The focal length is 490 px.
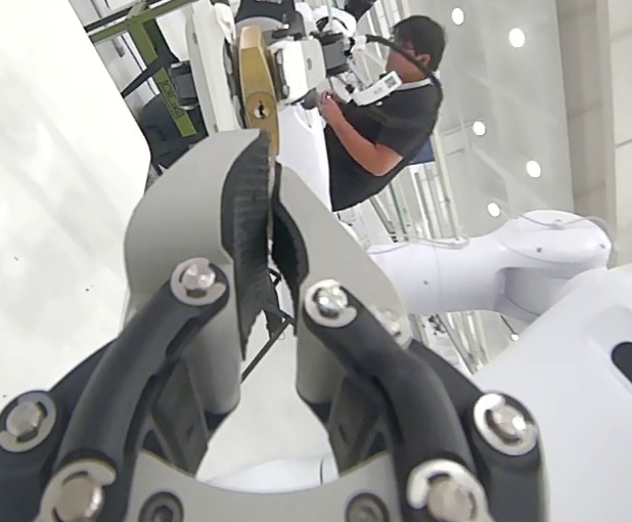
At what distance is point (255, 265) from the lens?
0.115 metres

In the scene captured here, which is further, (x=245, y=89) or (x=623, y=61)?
(x=623, y=61)

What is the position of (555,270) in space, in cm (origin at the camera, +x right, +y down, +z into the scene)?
(26.9, 1.0, 57.5)

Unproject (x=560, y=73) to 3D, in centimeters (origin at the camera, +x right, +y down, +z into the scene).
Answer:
(227.0, -171.2, 439.7)

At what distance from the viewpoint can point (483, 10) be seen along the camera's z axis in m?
4.862

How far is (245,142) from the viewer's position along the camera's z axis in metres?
0.115

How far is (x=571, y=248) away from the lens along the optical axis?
1.865ft

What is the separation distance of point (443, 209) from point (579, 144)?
182.5 cm

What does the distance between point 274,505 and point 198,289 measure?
3.6 centimetres

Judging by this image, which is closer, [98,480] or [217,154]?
[98,480]

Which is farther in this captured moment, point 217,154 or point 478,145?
point 478,145

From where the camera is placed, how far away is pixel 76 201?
1.505 feet

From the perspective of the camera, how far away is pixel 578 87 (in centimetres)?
434.3

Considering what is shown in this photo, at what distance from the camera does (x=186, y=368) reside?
87 millimetres

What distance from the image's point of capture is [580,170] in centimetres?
491.3

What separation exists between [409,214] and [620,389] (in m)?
5.845

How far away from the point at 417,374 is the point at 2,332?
12.57 inches
